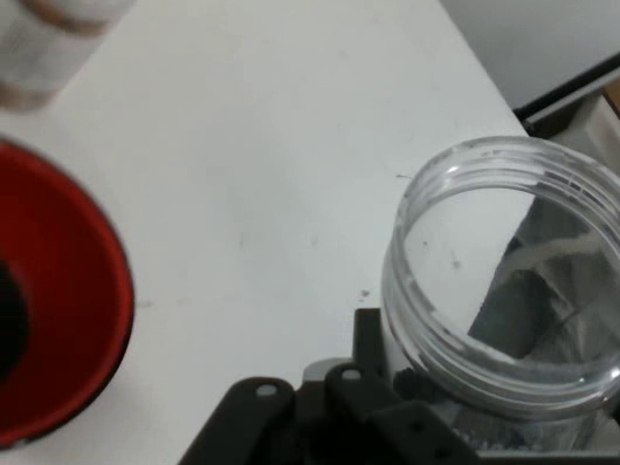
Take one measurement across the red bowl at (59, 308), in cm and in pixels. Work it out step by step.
Real size ~ 12.5 cm
Edge pixels: (67, 176), (67, 422)
Apparent size = 422 - 176 = 246 px
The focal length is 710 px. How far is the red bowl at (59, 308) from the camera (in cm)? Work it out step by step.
Distance = focal length * real size / apparent size = 710 * 12.5 / 246 = 36.1 cm
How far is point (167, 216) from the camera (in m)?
0.47
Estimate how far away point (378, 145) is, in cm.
65.5
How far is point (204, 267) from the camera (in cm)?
47.7
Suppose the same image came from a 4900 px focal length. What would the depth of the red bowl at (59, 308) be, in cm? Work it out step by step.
Distance = focal length * real size / apparent size = 4900 * 12.5 / 246 = 249.0 cm
